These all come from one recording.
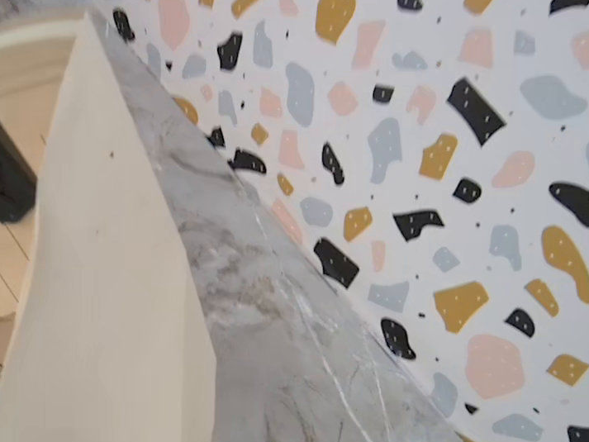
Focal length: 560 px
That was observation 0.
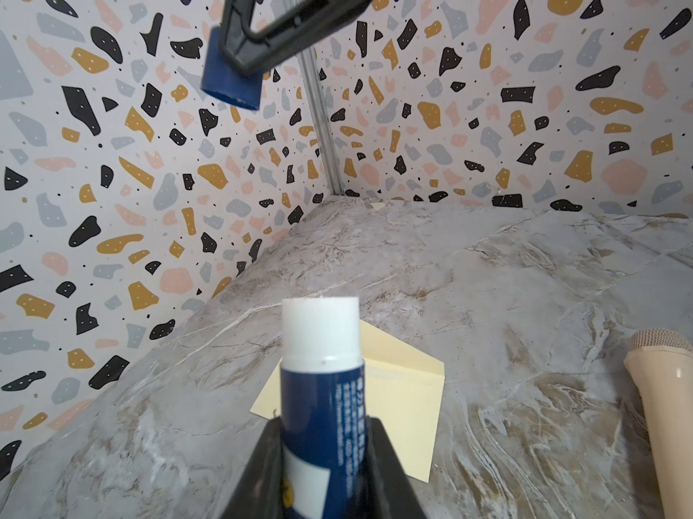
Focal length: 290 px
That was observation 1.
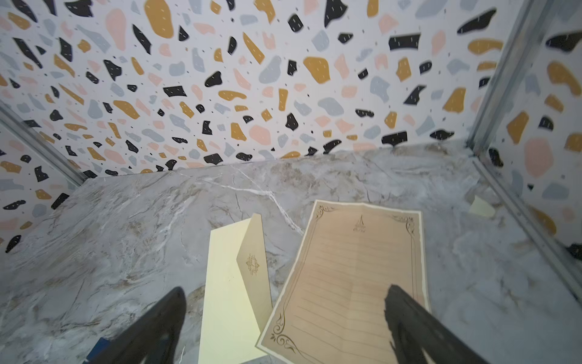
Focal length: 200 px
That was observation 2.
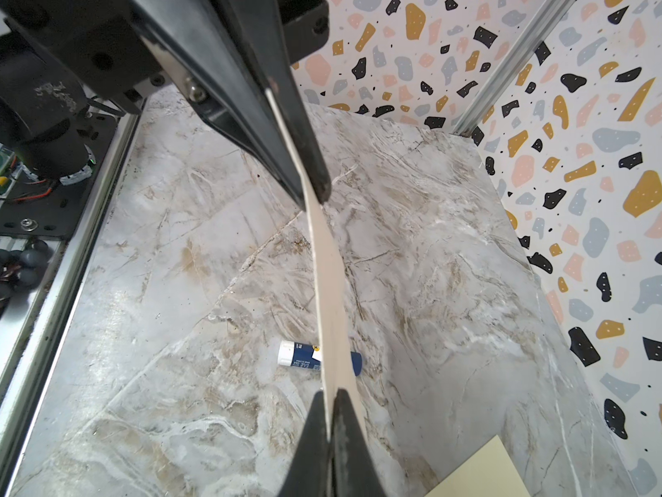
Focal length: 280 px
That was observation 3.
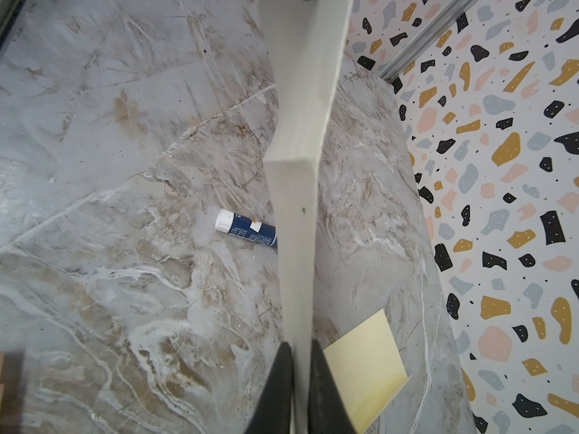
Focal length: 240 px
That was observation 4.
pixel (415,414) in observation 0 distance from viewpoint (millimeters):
597
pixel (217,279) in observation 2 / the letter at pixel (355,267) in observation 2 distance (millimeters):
230
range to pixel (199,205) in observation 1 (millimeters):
554
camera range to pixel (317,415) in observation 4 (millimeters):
62
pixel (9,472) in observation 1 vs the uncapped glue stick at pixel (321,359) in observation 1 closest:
uncapped glue stick at pixel (321,359) in observation 1
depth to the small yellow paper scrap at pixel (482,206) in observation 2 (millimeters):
334
